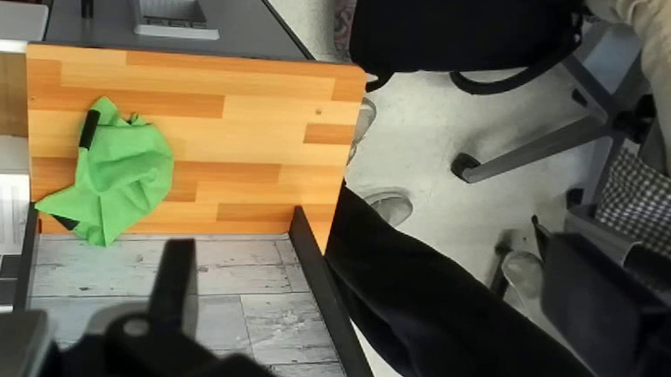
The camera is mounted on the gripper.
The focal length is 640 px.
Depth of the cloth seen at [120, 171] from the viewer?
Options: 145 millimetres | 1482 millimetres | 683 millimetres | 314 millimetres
683 millimetres
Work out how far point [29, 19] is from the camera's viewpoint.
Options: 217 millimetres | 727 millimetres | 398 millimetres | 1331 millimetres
727 millimetres
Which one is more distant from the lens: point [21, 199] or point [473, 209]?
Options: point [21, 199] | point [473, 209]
point [473, 209]
